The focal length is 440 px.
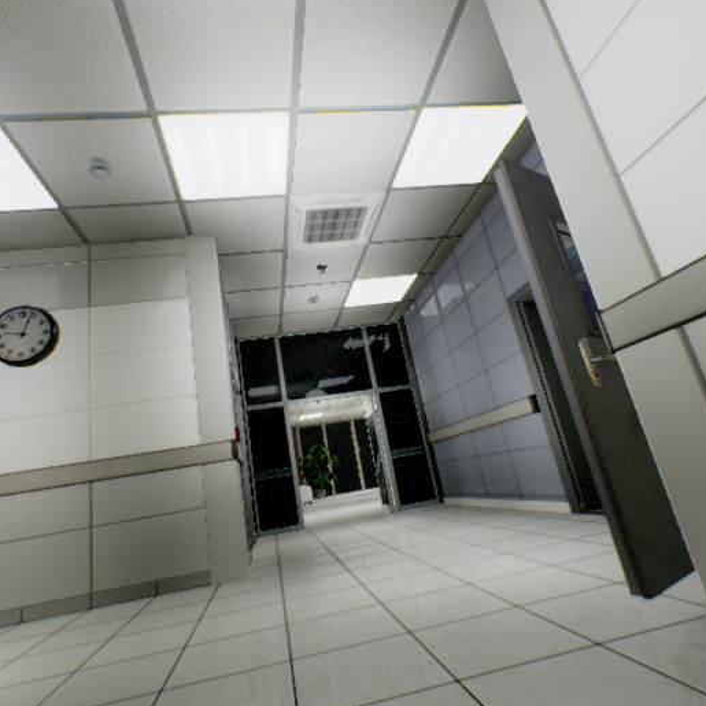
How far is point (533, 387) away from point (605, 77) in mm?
3204

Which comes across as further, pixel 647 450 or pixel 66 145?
pixel 66 145

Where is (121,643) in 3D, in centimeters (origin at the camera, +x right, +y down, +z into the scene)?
(-127, 158, 234)

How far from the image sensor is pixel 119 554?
354 cm

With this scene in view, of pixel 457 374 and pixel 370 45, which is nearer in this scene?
pixel 370 45

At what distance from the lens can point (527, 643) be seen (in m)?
1.60

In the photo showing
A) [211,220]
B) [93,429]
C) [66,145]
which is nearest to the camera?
[66,145]

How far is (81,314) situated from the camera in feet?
13.3

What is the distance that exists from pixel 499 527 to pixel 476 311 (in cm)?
253

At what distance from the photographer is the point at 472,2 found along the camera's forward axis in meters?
2.72

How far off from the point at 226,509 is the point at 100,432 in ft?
4.32

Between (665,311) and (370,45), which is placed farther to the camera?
(370,45)

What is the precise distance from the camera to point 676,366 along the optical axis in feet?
5.39

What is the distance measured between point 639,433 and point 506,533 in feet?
6.42

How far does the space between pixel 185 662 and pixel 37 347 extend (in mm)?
3205

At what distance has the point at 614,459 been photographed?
1.93 meters

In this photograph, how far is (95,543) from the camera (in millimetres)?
3531

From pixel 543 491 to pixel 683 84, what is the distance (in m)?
4.01

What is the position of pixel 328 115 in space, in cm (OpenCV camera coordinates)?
(-20, -182, 333)

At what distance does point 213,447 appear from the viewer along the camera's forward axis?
387cm

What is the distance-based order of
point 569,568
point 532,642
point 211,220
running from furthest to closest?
point 211,220 > point 569,568 > point 532,642

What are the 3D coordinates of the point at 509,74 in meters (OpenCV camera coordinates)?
(1.15, -2.07, 3.31)

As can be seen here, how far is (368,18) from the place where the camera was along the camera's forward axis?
105 inches
